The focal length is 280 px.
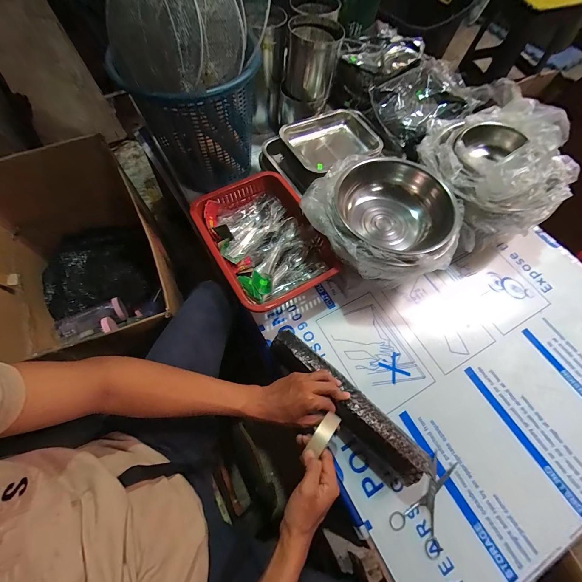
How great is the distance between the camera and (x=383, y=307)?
689mm

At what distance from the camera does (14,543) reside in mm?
258

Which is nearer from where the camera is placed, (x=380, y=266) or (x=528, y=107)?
(x=380, y=266)

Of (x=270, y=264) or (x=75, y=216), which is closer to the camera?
(x=270, y=264)

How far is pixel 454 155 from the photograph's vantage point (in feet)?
2.135

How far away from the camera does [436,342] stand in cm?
65.9

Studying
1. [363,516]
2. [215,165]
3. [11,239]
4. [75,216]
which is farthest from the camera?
[75,216]

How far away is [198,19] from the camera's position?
0.495 meters

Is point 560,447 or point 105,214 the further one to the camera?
point 105,214

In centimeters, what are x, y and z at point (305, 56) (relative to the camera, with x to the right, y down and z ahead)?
(3.8, -60.6, 73.7)

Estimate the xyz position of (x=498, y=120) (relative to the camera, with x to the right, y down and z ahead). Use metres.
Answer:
(0.503, -0.416, 0.692)

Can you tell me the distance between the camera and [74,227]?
1.043 meters

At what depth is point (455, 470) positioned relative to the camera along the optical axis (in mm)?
548

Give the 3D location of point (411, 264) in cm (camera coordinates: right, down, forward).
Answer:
(24.2, -5.2, 57.2)

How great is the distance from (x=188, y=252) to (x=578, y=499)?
1.317 metres

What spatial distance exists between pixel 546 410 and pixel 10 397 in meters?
0.870

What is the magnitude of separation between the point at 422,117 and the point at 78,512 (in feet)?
3.390

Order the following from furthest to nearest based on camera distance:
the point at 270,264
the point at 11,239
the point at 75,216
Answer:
1. the point at 75,216
2. the point at 11,239
3. the point at 270,264

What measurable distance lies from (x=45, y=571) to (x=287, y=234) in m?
0.643

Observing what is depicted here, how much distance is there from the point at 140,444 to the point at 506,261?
90.3cm

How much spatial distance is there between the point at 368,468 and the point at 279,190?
67.2 centimetres

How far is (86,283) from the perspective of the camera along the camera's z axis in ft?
3.541

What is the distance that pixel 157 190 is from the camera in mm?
1370
